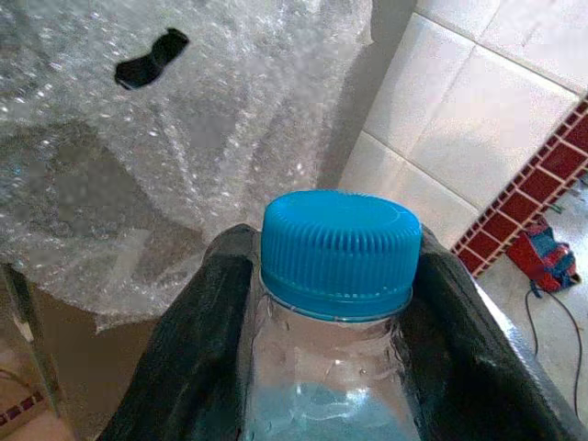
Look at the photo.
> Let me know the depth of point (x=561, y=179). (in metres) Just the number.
0.561
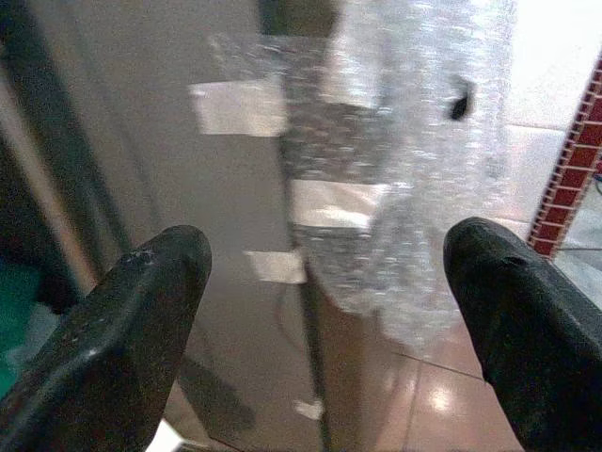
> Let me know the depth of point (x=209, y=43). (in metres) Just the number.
0.223
